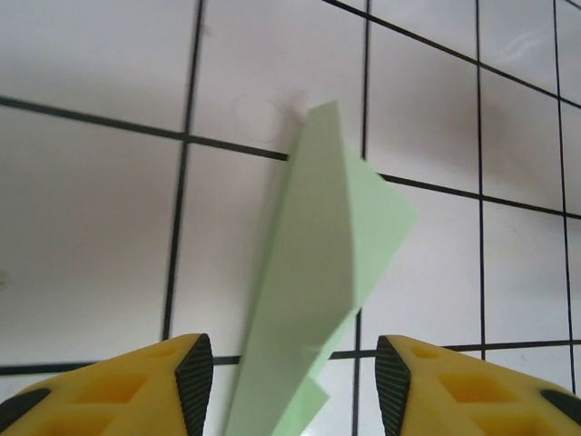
- distance camera the spot at (145, 104)
- ~16.0 centimetres
- distance camera the spot at (418, 144)
- ~22.7 centimetres
- distance camera the spot at (297, 241)
- ~18.5 centimetres
- distance camera the spot at (202, 281)
- ~16.2 centimetres
